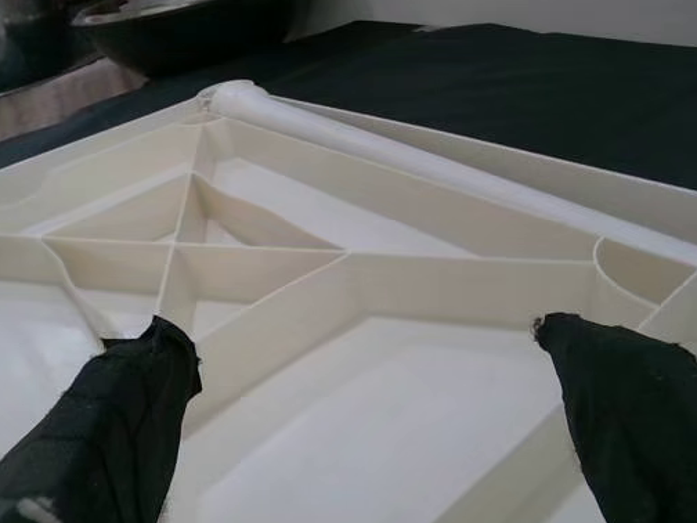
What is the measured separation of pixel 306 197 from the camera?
0.331 metres

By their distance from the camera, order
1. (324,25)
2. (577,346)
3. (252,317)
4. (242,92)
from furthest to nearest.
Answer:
(324,25)
(242,92)
(252,317)
(577,346)

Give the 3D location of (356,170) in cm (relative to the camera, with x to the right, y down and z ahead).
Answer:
(0.4, -4.8, 30.5)

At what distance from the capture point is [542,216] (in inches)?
8.63

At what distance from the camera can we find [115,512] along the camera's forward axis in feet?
0.220

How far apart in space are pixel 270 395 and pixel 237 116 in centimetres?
27.3

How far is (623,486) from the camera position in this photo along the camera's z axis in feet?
0.256

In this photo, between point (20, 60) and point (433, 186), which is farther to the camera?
point (20, 60)

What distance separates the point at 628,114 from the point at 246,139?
26.1 cm

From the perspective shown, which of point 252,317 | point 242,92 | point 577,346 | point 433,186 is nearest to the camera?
point 577,346

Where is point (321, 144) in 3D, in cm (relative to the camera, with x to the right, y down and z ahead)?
(-1.6, -6.9, 33.7)

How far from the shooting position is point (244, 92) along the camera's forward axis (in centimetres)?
43.3

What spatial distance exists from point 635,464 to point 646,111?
0.377m

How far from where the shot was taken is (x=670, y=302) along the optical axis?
154mm

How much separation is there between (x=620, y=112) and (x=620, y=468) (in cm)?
37.3

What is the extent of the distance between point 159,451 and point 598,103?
0.421 metres

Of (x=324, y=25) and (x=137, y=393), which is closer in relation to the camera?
(x=137, y=393)

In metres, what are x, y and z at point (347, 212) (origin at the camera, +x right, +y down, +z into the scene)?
(-0.001, -0.026, 0.305)

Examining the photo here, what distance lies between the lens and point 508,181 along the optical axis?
248mm

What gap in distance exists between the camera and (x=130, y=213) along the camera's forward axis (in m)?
0.329

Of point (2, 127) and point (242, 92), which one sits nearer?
point (242, 92)

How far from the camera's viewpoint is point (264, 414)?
19.1 centimetres

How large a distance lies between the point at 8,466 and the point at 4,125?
3.476 ft
